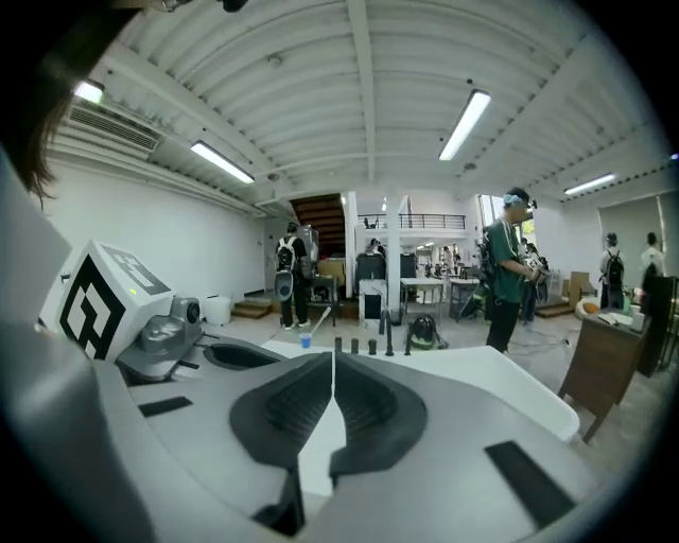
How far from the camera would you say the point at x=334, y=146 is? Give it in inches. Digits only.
78.8

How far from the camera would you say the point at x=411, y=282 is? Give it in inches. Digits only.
103.2

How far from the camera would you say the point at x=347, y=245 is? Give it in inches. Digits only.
128.4

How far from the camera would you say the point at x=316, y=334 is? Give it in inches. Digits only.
93.7

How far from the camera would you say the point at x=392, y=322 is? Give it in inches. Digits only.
105.1

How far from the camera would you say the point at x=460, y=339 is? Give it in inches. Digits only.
75.3

